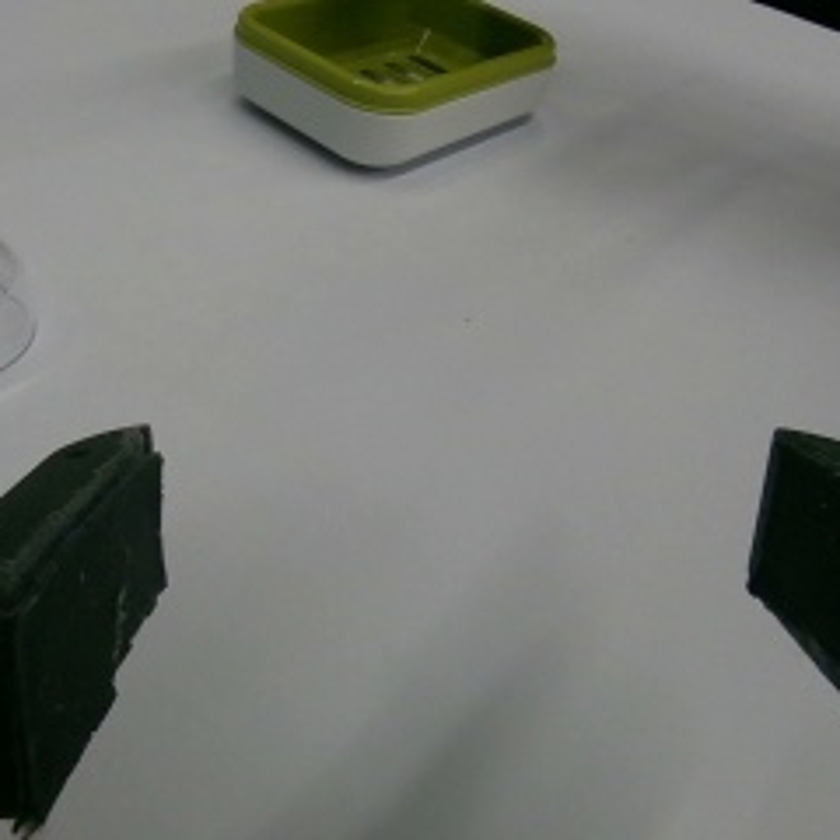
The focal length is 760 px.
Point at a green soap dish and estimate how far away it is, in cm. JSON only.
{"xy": [446, 82], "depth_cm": 29.6}
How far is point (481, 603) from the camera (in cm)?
18.1
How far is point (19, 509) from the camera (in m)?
0.074
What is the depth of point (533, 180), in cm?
32.8
